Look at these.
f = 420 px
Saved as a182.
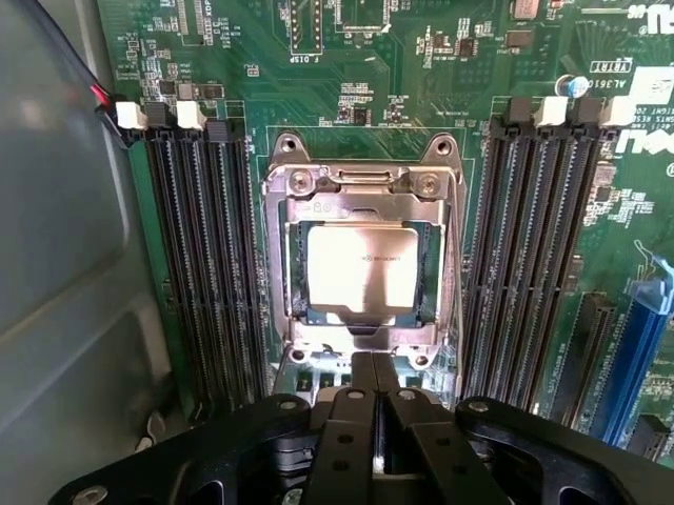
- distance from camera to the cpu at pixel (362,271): 16.5 centimetres
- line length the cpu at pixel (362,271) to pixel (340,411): 7.1 centimetres
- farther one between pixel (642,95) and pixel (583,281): Pixel (583,281)
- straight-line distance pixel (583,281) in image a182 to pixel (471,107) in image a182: 8.6 centimetres
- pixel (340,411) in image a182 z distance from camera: 10.3 centimetres
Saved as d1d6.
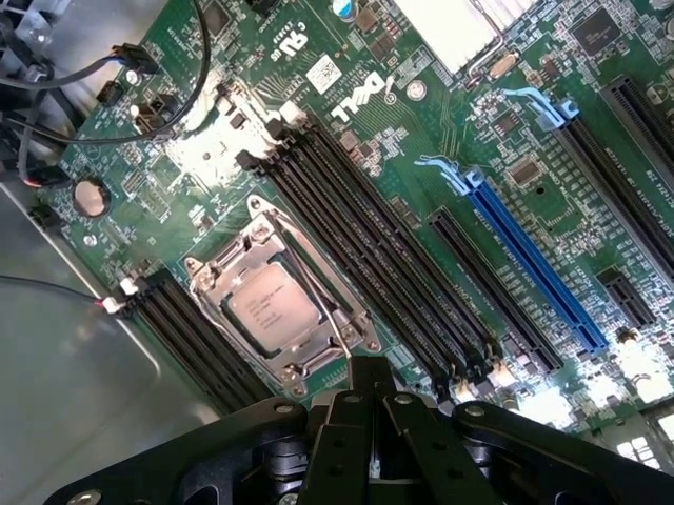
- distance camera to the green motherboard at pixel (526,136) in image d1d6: 17.0 centimetres
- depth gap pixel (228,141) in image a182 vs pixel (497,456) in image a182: 3.9 centimetres
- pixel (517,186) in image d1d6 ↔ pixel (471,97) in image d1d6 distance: 4.3 centimetres
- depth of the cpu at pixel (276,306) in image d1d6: 21.9 centimetres
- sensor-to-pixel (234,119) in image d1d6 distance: 20.1 centimetres
